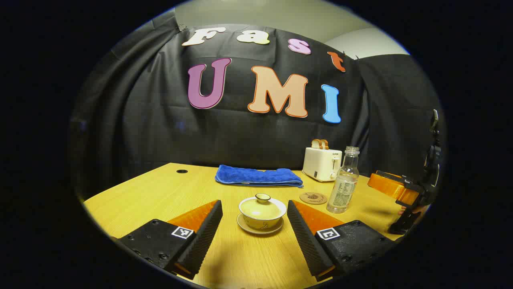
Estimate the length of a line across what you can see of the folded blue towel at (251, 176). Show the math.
Actual span: about 35.0 cm
Opposite edges: (215, 174), (301, 179)
Apparent span = sqrt((301 - 215)^2 + (179 - 174)^2) = 86 px
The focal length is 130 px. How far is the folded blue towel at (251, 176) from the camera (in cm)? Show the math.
Depth = focal length * actual span / apparent span = 130 * 35.0 / 86 = 52.9 cm
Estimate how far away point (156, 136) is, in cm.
55.8
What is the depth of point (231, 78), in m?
0.62
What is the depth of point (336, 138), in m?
0.72
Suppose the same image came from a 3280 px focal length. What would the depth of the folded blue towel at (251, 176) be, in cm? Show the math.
Depth = focal length * actual span / apparent span = 3280 * 35.0 / 86 = 1334.9 cm
